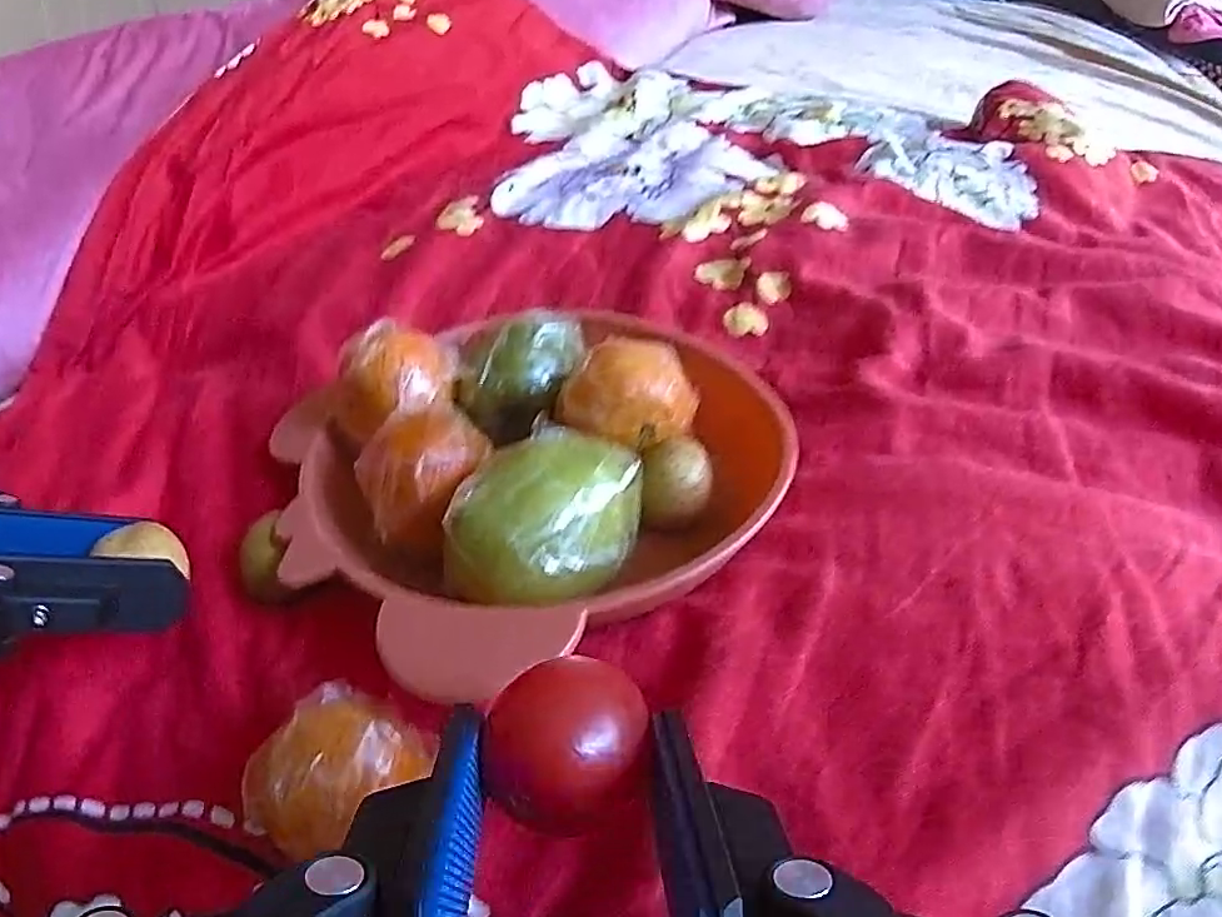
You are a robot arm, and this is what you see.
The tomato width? ~2.4 cm.
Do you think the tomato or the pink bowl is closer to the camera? The tomato.
